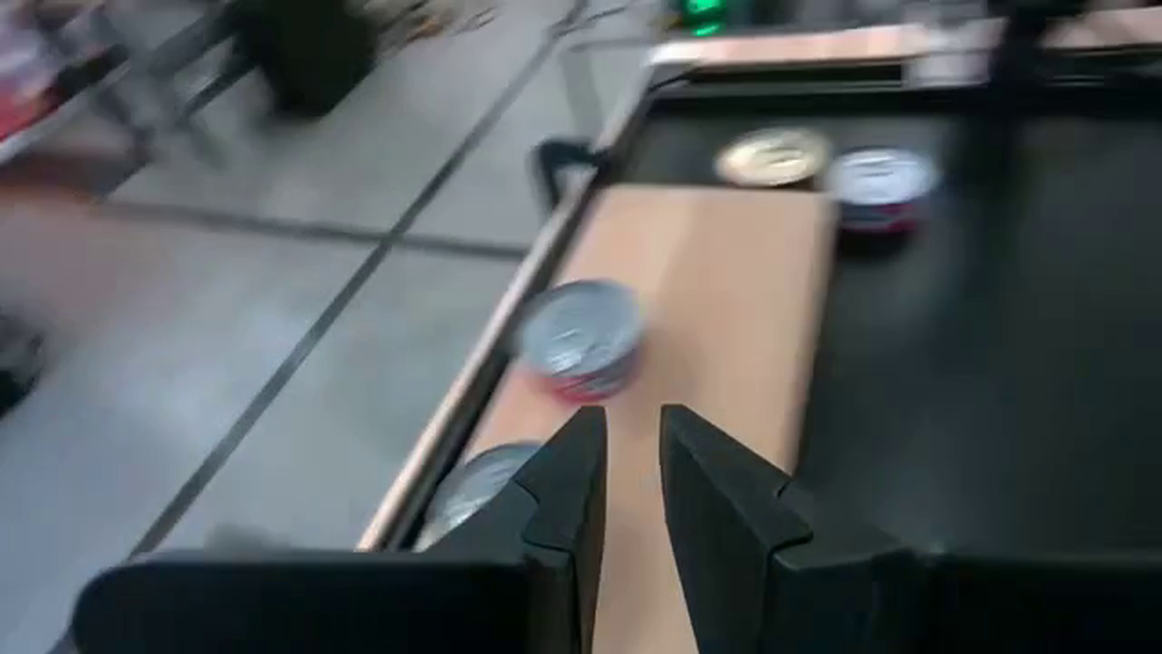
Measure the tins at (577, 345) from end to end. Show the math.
Physical size ~ 8.9 cm
Edge pixels: (560, 398), (600, 279)
Size in pixels = sqrt((600 - 560)**2 + (398 - 279)**2) = 126 px
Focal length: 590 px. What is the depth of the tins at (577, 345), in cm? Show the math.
Depth = focal length * physical size / size in pixels = 590 * 8.9 / 126 = 41.7 cm
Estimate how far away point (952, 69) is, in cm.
59.4
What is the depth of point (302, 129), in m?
3.09
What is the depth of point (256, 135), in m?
3.16
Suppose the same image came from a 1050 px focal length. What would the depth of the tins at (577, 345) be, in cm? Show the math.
Depth = focal length * physical size / size in pixels = 1050 * 8.9 / 126 = 74.2 cm
